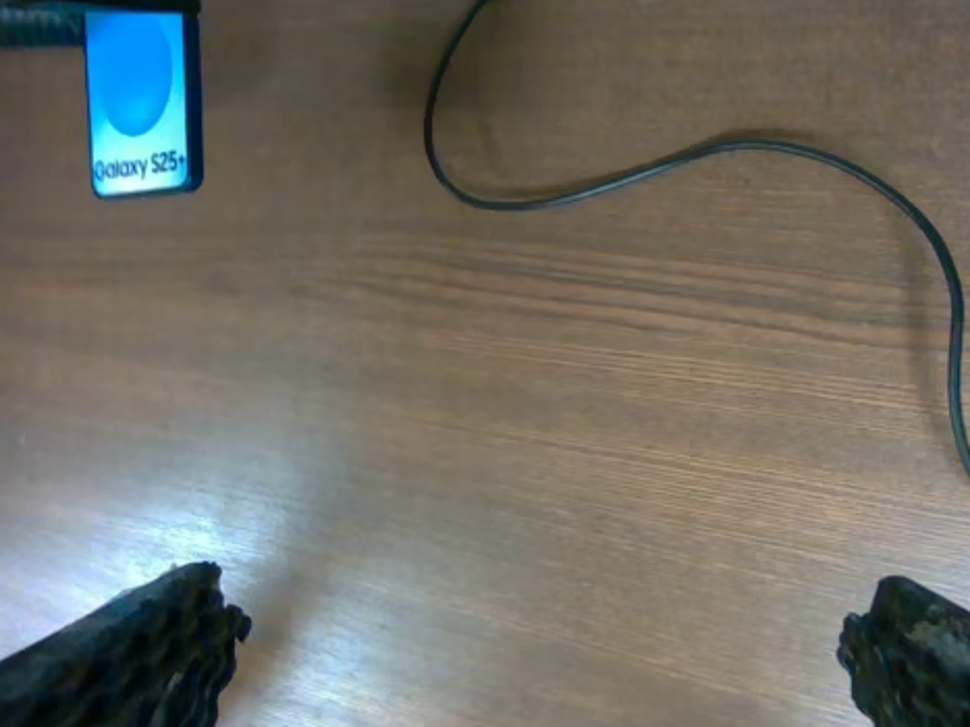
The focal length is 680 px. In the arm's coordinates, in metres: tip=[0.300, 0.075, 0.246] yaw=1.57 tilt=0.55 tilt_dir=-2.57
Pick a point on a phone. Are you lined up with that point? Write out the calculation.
Phone: pixel (144, 44)
Spot straight below the gripper: (716, 442)
Gap right in the image ≈ -0.239 m
Gap up in the image ≈ 0.181 m
Image right, in the arm's axes = (cos(yaw), sin(yaw)) = (cos(1.57), sin(1.57)) = (0.001, 1.000)
Image up, in the arm's axes = (-sin(yaw), cos(yaw)) = (-1.000, 0.001)
Move = gap right × image right + gap up × image up = -0.239 × (0.001, 1.000) + 0.181 × (-1.000, 0.001) = (-0.181, -0.239) m
Target = tip + move = (0.300, 0.075) + (-0.181, -0.239) = (0.119, -0.164) m
Length of the move = √((-0.181)² + (-0.239)²) = 0.300 m
Lined up (within 0.02 m)? 0.300 ≥ 0.02, so no
